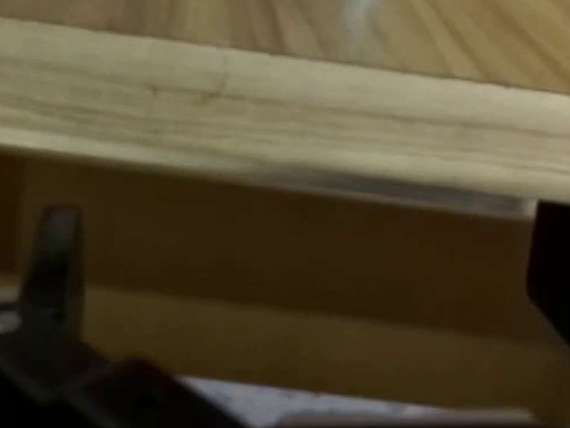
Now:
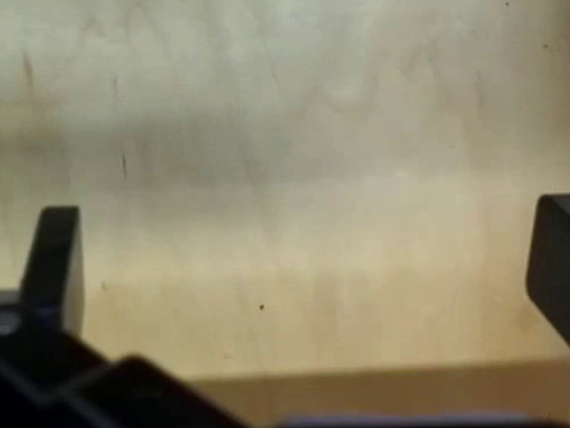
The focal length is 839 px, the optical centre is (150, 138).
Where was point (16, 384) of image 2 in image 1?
on the gripper
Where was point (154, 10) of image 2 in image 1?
out of view
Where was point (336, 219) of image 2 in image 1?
out of view
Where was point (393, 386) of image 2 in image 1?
[412, 224]
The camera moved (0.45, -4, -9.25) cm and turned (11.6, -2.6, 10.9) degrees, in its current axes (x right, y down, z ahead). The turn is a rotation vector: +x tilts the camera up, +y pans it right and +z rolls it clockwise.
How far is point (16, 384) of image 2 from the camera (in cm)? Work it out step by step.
In image 1: it moves with the camera, so can't triangulate
Depth by eye ≈ 9.9 cm
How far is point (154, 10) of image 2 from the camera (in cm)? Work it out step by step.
In image 1: out of view, so can't triangulate
Depth by eye ≈ 31.1 cm
